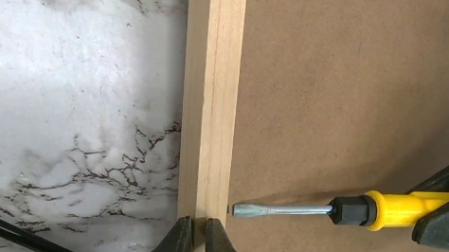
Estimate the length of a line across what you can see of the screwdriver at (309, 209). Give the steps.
True span ≈ 9.6 cm
Edges: (233, 208), (431, 211)
Span in pixels = √((431 - 233)² + (211 - 208)²) = 198 px
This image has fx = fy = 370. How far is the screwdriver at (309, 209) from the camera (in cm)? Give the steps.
Distance from the camera = focal length × true span / span in pixels = 370 × 9.6 / 198 = 17.9 cm
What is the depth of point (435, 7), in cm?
20.4
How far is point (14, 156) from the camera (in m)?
0.131
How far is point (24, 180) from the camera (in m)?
0.134
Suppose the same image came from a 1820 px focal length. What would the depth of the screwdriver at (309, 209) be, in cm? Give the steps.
Distance from the camera = focal length × true span / span in pixels = 1820 × 9.6 / 198 = 88.2 cm
